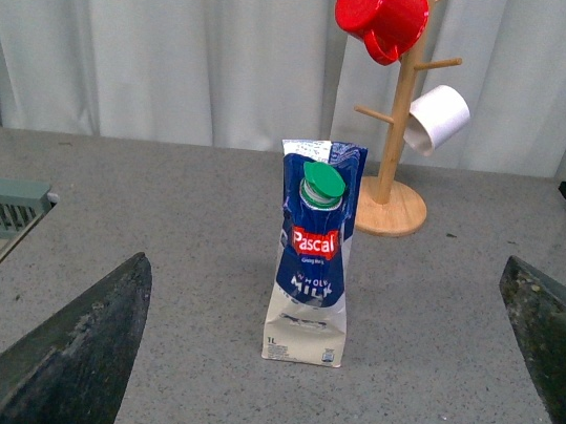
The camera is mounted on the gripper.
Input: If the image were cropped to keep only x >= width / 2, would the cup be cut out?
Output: no
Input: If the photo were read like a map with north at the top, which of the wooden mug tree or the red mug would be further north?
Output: the red mug
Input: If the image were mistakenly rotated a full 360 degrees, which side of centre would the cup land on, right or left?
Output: right
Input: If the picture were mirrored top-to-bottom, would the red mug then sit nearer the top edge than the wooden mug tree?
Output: no
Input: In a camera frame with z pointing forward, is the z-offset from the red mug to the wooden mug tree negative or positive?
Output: positive
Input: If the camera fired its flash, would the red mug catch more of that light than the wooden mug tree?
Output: yes
